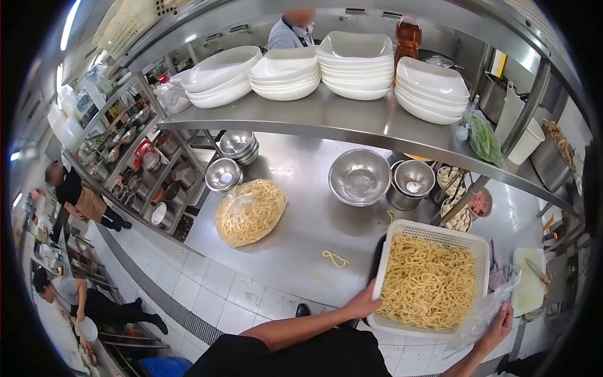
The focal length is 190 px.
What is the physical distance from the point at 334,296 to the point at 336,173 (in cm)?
45.5

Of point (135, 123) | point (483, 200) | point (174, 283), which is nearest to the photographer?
point (483, 200)

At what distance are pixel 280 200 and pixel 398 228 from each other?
0.437 metres

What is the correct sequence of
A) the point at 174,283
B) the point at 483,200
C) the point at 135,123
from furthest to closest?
1. the point at 174,283
2. the point at 135,123
3. the point at 483,200

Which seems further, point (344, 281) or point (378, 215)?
point (378, 215)

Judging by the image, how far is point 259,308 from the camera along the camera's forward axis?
129.3 cm

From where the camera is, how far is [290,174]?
88.8 cm

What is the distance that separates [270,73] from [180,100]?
0.331m

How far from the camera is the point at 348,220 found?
2.375ft

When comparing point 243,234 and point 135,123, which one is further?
point 135,123

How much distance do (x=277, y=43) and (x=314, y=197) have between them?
2.460ft

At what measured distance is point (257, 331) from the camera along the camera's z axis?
335 millimetres

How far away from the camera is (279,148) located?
1.004 metres

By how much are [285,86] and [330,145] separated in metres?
0.605

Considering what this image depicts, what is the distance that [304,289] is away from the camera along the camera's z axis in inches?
23.95

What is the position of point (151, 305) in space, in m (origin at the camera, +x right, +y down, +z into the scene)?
(-1.653, 1.259, 1.270)

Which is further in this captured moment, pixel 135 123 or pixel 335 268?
pixel 135 123

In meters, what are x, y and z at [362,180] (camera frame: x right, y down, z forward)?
(0.233, -0.033, 0.757)

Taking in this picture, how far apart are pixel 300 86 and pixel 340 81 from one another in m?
0.084

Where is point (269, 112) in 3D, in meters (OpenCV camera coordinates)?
(-0.090, -0.194, 0.459)

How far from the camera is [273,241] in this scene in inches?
28.49

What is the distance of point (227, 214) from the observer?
65.3 centimetres

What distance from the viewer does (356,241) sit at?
2.172ft
